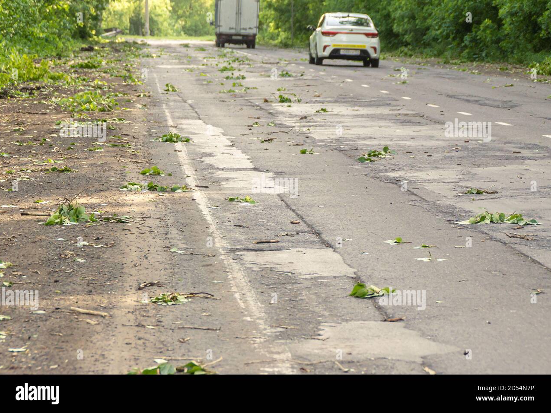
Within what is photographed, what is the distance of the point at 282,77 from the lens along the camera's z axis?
26.3m

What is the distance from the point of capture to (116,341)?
4570mm

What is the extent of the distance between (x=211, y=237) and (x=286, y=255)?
32.0 inches

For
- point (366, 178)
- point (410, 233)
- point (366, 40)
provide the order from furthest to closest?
point (366, 40), point (366, 178), point (410, 233)

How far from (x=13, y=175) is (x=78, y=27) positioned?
42676mm

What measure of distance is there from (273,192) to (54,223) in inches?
99.7

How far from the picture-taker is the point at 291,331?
4.76 m

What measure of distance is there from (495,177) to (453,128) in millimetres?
4516

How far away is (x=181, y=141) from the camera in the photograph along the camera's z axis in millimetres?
12491

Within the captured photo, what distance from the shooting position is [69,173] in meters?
9.63

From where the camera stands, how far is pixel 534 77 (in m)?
24.9

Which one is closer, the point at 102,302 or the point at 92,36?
the point at 102,302

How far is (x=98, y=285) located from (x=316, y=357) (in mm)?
1863

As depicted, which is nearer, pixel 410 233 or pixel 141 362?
pixel 141 362

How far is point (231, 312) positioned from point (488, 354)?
1598 mm

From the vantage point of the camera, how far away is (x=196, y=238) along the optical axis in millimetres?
6800

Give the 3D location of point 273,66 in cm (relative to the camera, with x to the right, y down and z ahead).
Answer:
(-9, -557, 3212)

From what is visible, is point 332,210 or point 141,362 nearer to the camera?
point 141,362

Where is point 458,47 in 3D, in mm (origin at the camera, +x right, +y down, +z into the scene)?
(8759, -7592, 38570)

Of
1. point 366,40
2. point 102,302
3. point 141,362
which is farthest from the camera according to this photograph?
point 366,40

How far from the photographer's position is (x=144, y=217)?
7460 mm

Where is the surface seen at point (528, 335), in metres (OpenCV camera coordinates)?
(1.46, 0.75, 4.66)

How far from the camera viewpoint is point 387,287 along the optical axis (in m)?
5.49
